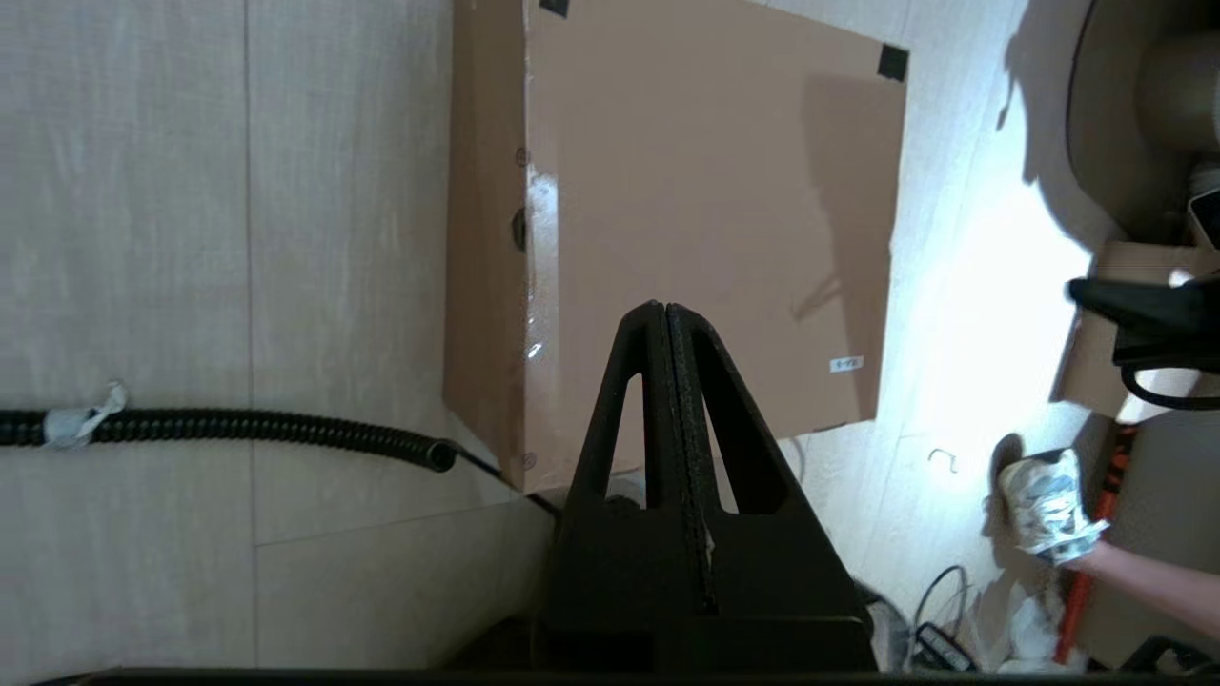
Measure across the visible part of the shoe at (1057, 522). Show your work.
True size ≈ 18.8 cm
Opposite edges: (1026, 458), (1074, 558)
Size in pixels = √((1074 − 1026)² + (558 − 458)²) = 111 px
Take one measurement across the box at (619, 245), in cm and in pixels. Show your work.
True size ≈ 35.8 cm
Opposite edges: (448, 240), (888, 253)
Size in pixels = √((888 − 448)² + (253 − 240)²) = 440 px
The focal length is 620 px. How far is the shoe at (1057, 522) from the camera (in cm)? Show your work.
Distance from the camera = focal length × true size / size in pixels = 620 × 18.8 / 111 = 105.0 cm
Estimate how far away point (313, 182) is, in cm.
41.7
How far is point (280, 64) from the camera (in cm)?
38.8
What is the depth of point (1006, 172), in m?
0.835
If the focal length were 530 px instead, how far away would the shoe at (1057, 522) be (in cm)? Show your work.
Distance from the camera = focal length × true size / size in pixels = 530 × 18.8 / 111 = 89.8 cm
